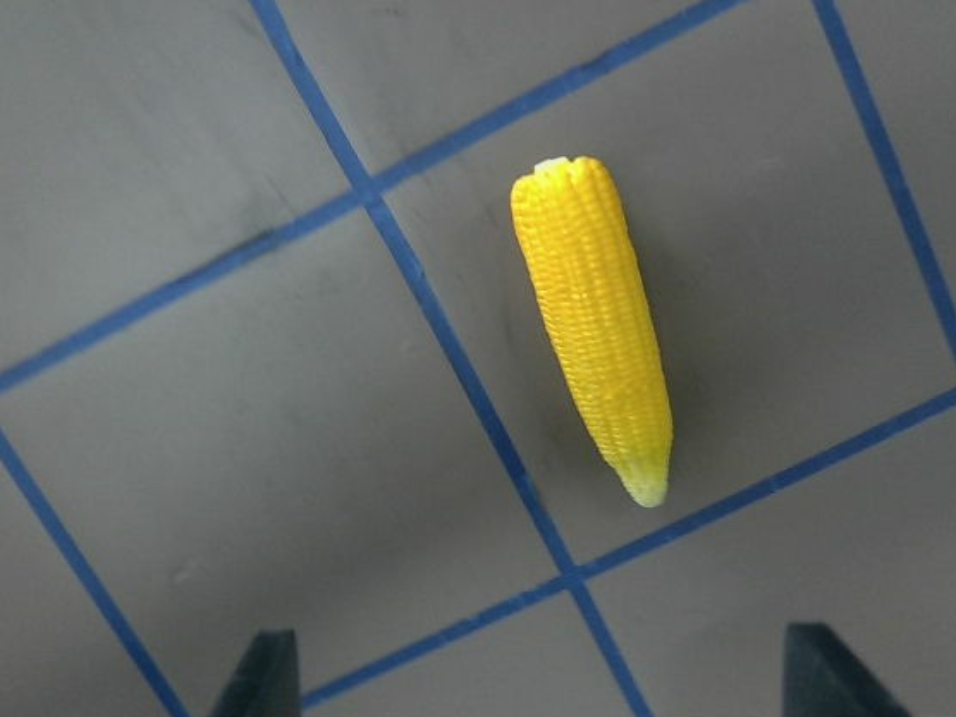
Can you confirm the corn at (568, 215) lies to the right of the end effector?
yes

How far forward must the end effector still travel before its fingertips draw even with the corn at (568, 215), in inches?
8.2 inches

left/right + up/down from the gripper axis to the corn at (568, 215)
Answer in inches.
right by 1.2 inches, then up by 4.0 inches

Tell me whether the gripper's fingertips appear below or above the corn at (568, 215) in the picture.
below

